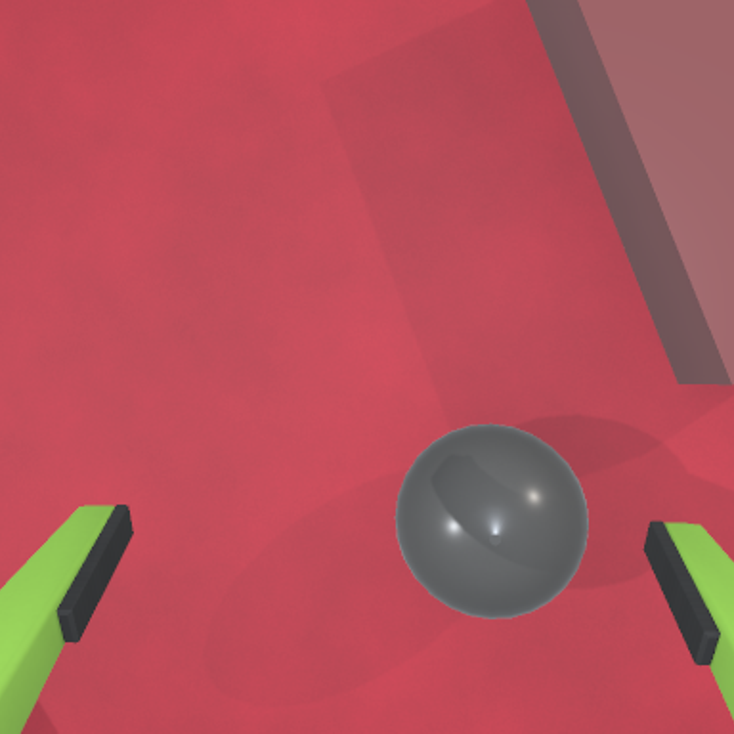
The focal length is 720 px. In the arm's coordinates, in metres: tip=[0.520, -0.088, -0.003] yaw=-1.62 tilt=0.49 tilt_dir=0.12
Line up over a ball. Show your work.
Ball: pixel (492, 520)
Spot straight below the gripper: (409, 475)
Offset right in the picture ≈ 0.018 m
Offset up in the picture ≈ -0.007 m
Picture right, in the arm's axes = (cos(yaw), sin(yaw)) = (cos(-1.62), sin(-1.62)) = (-0.049, -0.999)
Picture up, in the arm's axes = (-sin(yaw), cos(yaw)) = (0.999, -0.049)
Move = offset right × picture right + offset up × picture up = 0.018 × (-0.049, -0.999) + (-0.007) × (0.999, -0.049) = (-0.008, -0.018) m
Goal = tip + move = (0.520, -0.088) + (-0.008, -0.018) = (0.512, -0.106) m
Length of the move = √((-0.008)² + (-0.018)²) = 0.01970 m
Lined up before the move (within 0.02 m)? 0.01970 < 0.02, so yes
